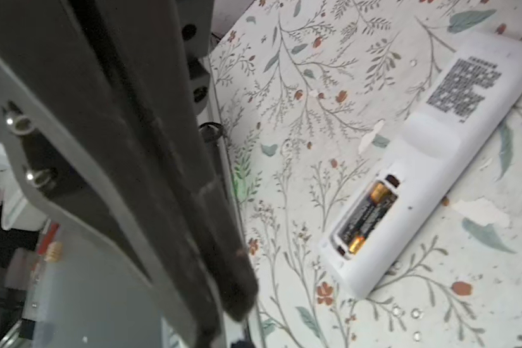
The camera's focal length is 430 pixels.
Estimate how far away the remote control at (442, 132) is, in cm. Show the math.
Real span ≈ 17.7 cm
Opposite edges: (335, 276), (513, 39)
Span in pixels = √((513 − 335)² + (276 − 39)²) = 296 px
Depth = focal length × real span ÷ span in pixels = 430 × 17.7 ÷ 296 = 25.7 cm
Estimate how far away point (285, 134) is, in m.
0.42
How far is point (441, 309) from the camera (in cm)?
24.5
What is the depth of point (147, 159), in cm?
8.7
